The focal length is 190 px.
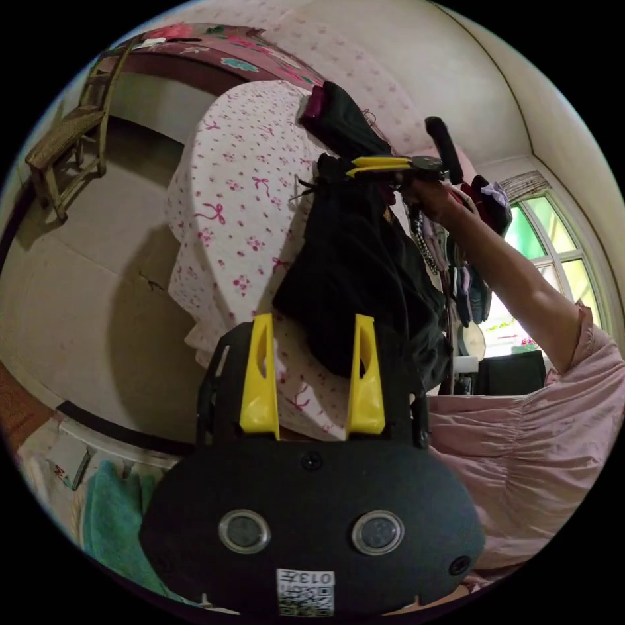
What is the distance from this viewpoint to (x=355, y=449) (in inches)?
1.87

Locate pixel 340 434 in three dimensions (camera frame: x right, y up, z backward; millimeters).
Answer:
(41, -180, -238)

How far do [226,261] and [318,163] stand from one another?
287 mm

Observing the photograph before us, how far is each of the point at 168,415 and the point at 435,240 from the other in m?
1.524

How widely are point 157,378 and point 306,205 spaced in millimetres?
968

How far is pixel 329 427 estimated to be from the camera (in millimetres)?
226

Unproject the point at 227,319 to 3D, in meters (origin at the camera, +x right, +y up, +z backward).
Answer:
(-0.085, -0.007, -0.175)

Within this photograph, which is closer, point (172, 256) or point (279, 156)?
point (279, 156)

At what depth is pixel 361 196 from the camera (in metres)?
0.258

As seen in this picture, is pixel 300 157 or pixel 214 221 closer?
pixel 214 221

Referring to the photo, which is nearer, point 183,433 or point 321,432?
point 321,432

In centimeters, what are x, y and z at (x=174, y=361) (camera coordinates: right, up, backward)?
(-67.4, -23.6, -74.5)

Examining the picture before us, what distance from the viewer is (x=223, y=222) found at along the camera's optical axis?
0.573ft

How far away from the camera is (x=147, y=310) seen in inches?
27.00

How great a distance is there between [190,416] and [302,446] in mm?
1050

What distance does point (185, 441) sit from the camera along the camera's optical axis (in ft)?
2.256

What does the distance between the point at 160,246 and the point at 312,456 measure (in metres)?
1.120

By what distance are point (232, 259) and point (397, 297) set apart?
0.644 ft

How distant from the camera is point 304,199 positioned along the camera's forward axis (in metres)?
0.267

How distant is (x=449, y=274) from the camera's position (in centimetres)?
112.9

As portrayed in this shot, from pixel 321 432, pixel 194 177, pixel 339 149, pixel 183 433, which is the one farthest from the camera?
pixel 183 433

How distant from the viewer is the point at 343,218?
23.4 cm

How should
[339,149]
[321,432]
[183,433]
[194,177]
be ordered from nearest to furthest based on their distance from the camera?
[194,177] → [321,432] → [339,149] → [183,433]
